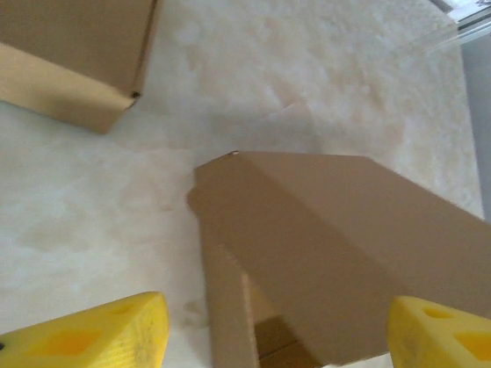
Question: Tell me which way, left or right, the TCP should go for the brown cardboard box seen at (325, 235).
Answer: right

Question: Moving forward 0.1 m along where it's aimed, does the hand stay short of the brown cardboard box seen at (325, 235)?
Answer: no

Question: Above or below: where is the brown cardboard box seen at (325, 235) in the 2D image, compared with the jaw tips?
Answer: above

